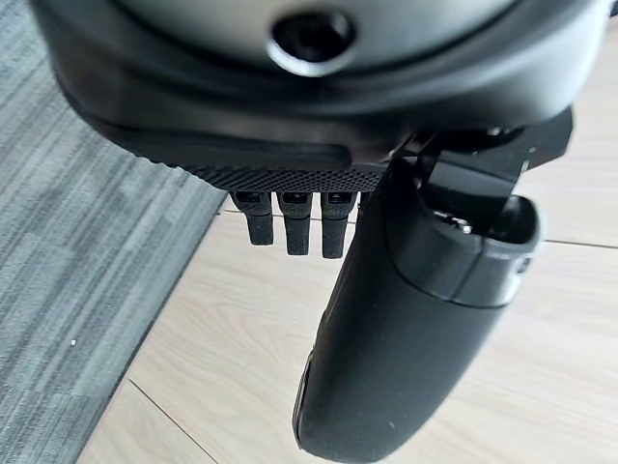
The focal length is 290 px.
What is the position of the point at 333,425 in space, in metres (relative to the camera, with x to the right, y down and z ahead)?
(0.003, 0.052, 0.084)

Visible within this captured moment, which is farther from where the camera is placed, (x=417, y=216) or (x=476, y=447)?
(x=476, y=447)

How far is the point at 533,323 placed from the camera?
336 millimetres

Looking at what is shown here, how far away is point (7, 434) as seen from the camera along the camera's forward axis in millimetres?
518

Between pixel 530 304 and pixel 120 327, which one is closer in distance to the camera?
pixel 530 304

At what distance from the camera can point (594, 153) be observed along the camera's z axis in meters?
0.384

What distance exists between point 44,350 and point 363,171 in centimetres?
74.1

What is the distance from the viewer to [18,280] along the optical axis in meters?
0.508

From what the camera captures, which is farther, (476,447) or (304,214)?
(476,447)

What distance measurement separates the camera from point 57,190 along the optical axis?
1.736ft

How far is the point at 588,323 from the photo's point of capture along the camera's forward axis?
0.314 metres

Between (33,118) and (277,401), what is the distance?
2.030 feet

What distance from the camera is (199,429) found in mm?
494

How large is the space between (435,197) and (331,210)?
0.093 metres

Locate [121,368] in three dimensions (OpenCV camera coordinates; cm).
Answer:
(-45.1, 27.9, 65.6)

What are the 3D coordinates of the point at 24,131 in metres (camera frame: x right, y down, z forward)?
(-0.500, -0.187, 0.484)

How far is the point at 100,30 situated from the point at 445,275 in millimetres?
69

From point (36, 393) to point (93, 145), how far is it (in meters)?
0.482

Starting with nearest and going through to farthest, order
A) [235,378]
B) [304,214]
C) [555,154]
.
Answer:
[555,154]
[304,214]
[235,378]

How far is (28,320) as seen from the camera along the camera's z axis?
20.68 inches

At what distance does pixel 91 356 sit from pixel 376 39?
2.607 ft

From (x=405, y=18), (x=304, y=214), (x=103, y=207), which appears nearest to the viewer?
(x=405, y=18)

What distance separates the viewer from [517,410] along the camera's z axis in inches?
12.17
